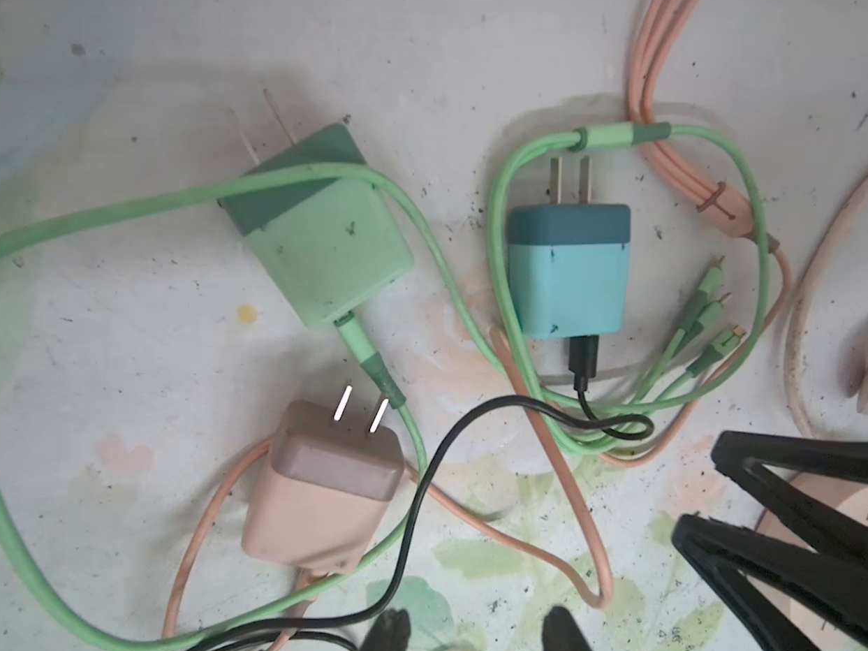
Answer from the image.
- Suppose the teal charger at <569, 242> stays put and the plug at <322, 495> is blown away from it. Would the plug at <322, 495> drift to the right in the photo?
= no
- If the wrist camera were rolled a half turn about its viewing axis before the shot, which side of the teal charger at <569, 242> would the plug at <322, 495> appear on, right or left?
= right
